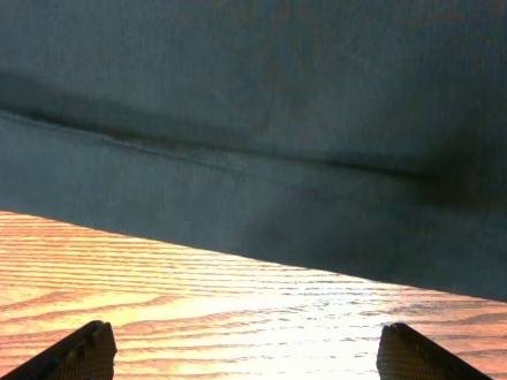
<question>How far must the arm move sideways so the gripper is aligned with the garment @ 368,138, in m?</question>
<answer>0.050 right</answer>
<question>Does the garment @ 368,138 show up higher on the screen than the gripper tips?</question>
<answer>yes</answer>
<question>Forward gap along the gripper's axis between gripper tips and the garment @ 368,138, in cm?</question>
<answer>7.9</answer>
